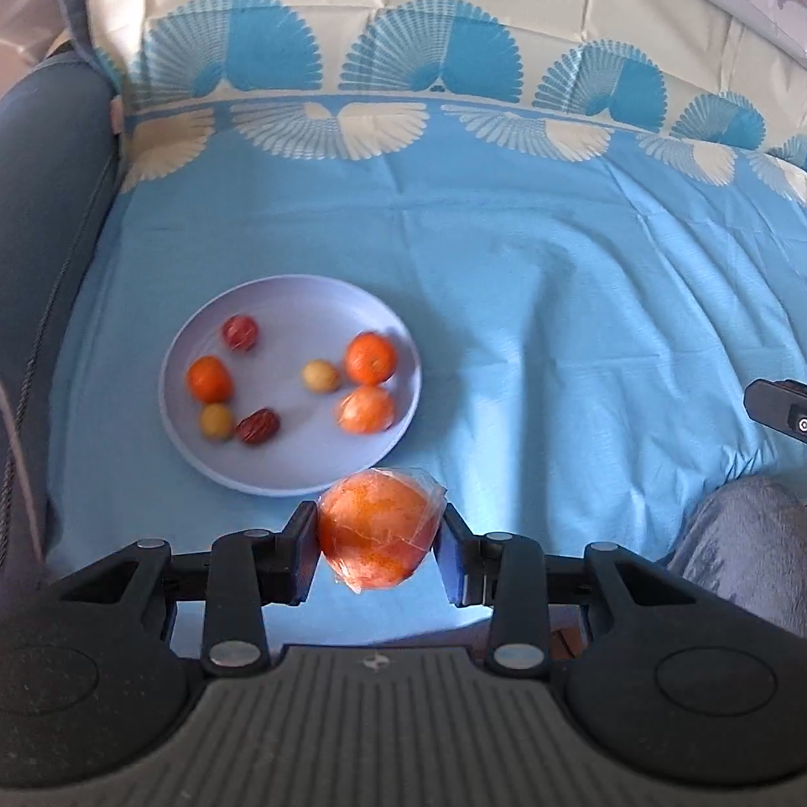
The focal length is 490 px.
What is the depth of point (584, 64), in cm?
56.3
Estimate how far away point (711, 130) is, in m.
0.647
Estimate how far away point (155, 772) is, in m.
0.036
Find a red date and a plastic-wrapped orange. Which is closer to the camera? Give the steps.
Red date: at (262, 423), depth: about 32.8 cm
Plastic-wrapped orange: at (377, 518), depth: about 12.4 cm
Comparison: 12.4 < 32.8
Answer: plastic-wrapped orange
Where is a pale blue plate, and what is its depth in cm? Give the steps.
Position in the image: (308, 318)
Edges: (172, 439), (405, 327)
Apparent size = sqrt((405 - 172)^2 + (439 - 327)^2) = 259 px
True size: about 19.3 cm
Distance from the camera = focal length * true size / apparent size = 490 * 19.3 / 259 = 36.5 cm
